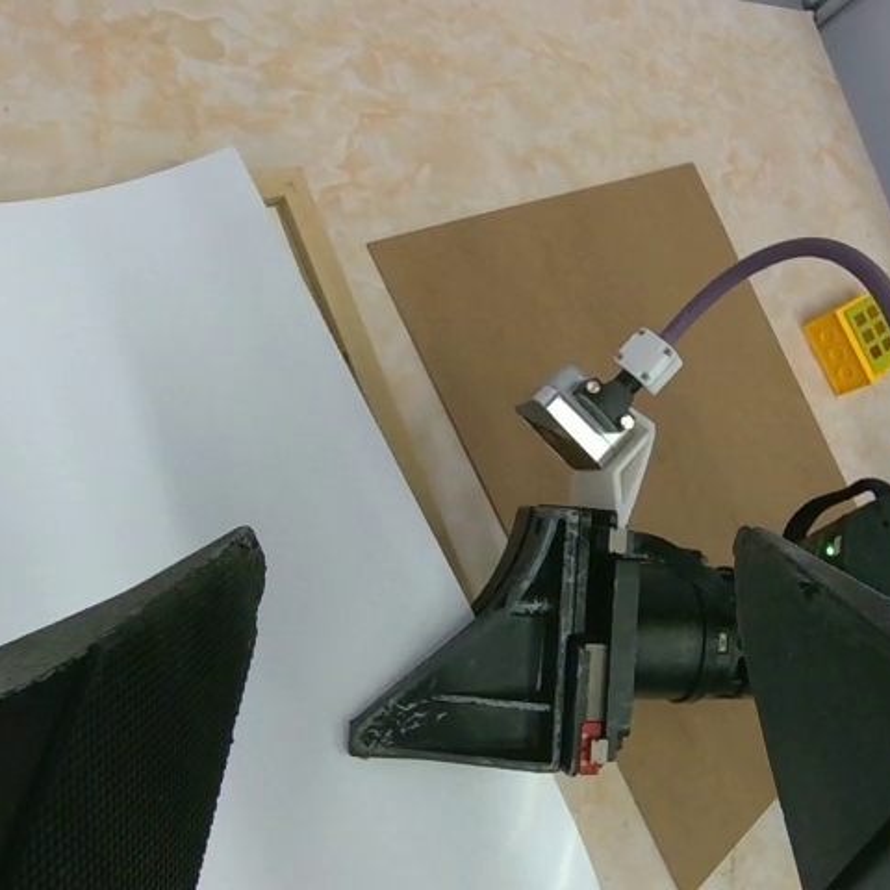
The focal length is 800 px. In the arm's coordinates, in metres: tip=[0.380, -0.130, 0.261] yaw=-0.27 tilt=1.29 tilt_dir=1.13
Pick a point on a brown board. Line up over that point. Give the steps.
Brown board: pixel (527, 286)
Going straight down, the gripper lands at: (211, 663)
Error right in the image ≈ 0.157 m
Error up in the image ≈ 0.234 m
Image right, in the arm's axes = (cos(yaw), sin(yaw)) = (cos(-0.27), sin(-0.27)) = (0.964, -0.267)
Image up, in the arm's axes = (-sin(yaw), cos(yaw)) = (0.267, 0.964)
Move = error right · image right + error up · image up = 0.157 · (0.964, -0.267) + 0.234 · (0.267, 0.964) = (0.214, 0.184) m
Target = tip + move = (0.380, -0.130) + (0.214, 0.184) = (0.594, 0.054) m
Length of the move = √(0.214² + 0.184²) = 0.282 m
Lined up before moving (within 0.02 m)? 0.282 ≥ 0.02, so no
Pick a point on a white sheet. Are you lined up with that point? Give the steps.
White sheet: pixel (30, 388)
Going straight down, the gripper lands at: (211, 663)
Error right in the image ≈ -0.089 m
Error up in the image ≈ 0.105 m
Image right, in the arm's axes = (cos(yaw), sin(yaw)) = (cos(-0.27), sin(-0.27)) = (0.964, -0.267)
Image up, in the arm's axes = (-sin(yaw), cos(yaw)) = (0.267, 0.964)
Move = error right · image right + error up · image up = -0.089 · (0.964, -0.267) + 0.105 · (0.267, 0.964) = (-0.058, 0.125) m
Target = tip + move = (0.380, -0.130) + (-0.058, 0.125) = (0.322, -0.005) m
Length of the move = √((-0.058)² + 0.125²) = 0.138 m
Lined up (within 0.02 m)? 0.138 ≥ 0.02, so no
